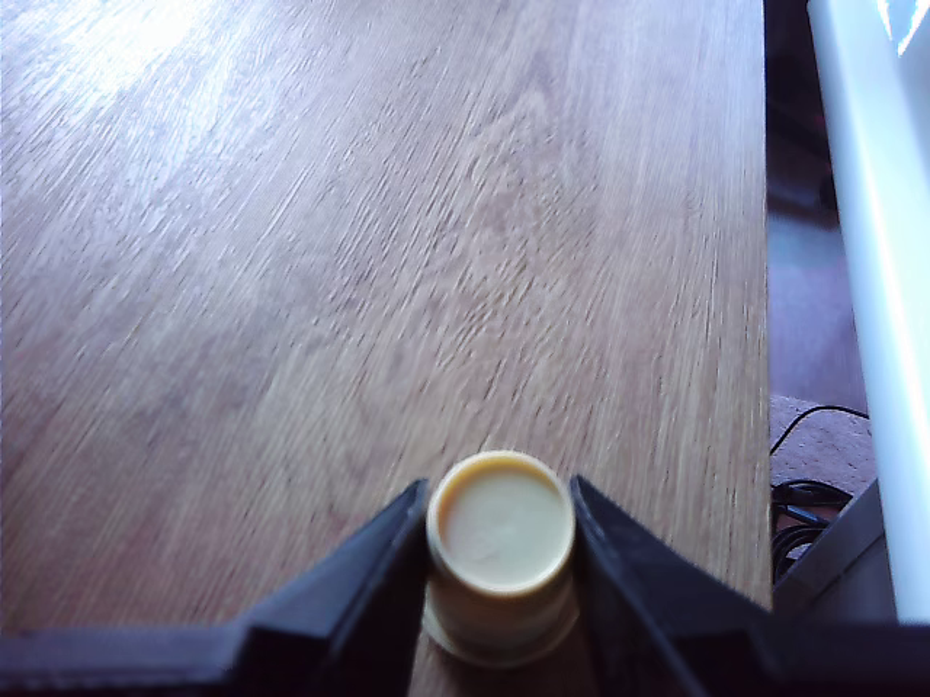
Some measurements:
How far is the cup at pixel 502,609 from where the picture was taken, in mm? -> 108 mm
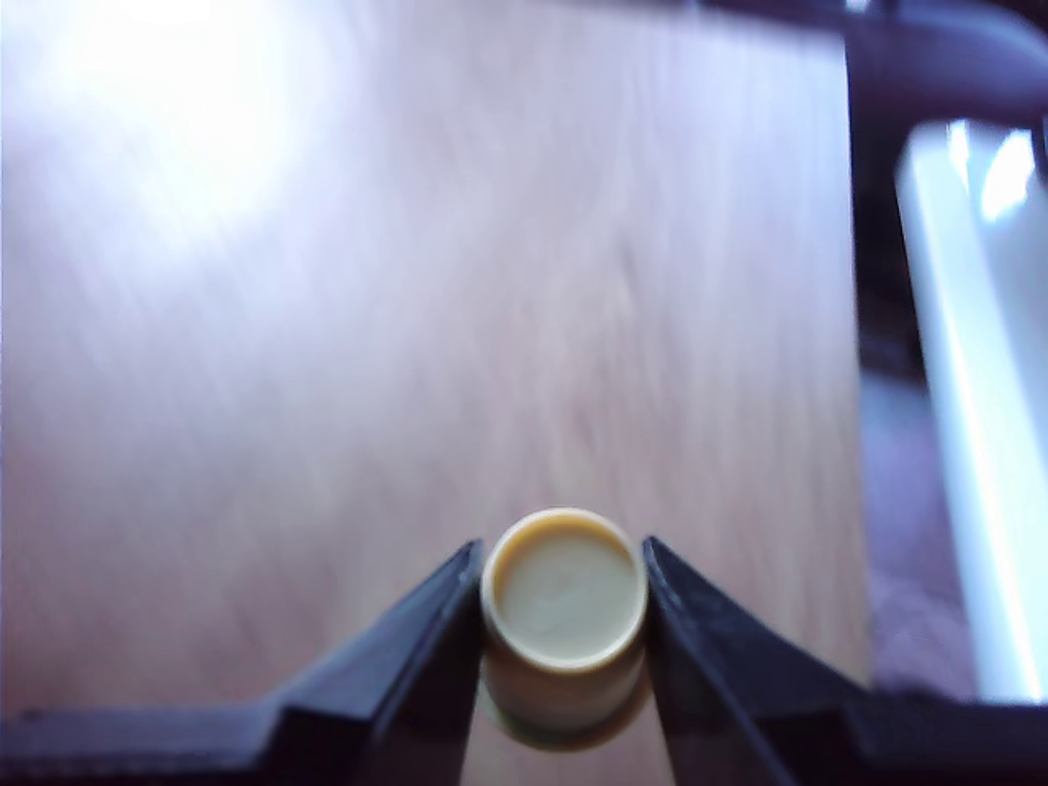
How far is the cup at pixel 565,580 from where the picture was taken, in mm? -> 111 mm
